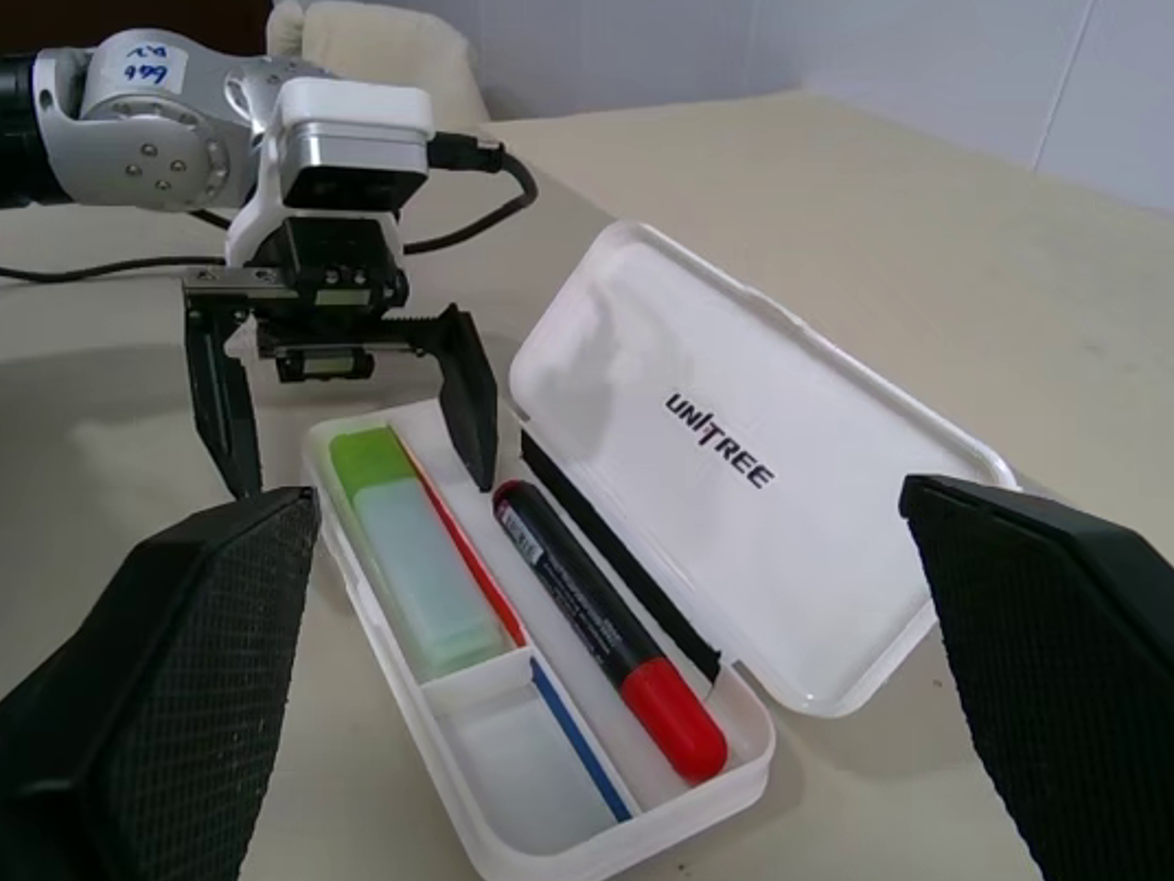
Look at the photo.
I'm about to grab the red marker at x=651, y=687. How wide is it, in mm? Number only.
17
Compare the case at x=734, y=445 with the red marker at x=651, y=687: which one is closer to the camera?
red marker
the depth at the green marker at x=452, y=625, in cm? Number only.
28.5
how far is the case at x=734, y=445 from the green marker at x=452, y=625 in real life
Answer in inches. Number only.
4.4
